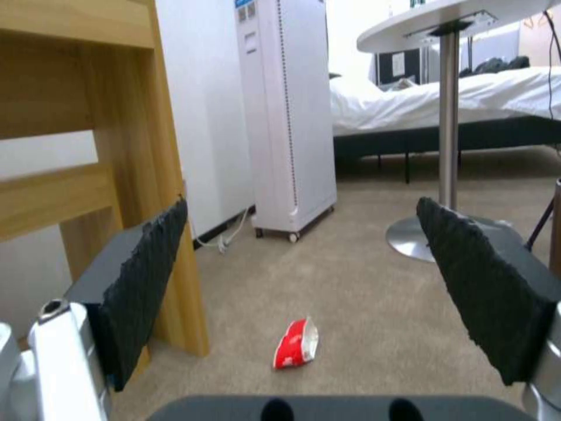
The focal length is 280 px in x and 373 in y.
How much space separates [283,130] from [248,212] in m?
0.779

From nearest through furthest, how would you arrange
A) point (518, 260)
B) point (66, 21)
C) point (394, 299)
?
point (518, 260) < point (66, 21) < point (394, 299)

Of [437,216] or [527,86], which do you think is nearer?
[437,216]

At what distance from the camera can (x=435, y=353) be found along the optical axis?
0.713 m

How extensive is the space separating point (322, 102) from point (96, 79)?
3.389 ft

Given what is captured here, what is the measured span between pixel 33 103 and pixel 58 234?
45.0 centimetres

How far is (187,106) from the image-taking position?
1.560m

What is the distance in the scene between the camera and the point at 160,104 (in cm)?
69.2

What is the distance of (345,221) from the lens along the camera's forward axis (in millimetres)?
1576

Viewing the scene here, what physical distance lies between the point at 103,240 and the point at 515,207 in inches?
69.52

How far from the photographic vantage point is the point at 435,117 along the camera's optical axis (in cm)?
191.4

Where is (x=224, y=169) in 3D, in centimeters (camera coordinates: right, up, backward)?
(-37.0, 18.5, -178.9)

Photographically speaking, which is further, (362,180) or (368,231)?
(362,180)

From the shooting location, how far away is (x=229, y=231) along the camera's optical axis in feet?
5.806

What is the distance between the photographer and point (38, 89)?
74.3cm

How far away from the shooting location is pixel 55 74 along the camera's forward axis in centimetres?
76.9

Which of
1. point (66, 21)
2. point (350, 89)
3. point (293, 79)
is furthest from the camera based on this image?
point (350, 89)

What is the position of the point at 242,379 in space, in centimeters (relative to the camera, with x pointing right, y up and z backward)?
(-10.6, -33.1, -73.1)

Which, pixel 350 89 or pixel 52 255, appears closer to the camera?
pixel 52 255

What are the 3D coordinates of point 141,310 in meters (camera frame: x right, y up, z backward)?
(-0.042, -0.023, -0.085)

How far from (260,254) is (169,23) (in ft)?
3.282

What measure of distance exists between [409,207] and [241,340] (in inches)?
45.96

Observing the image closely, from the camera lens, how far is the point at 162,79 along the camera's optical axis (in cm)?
68.5
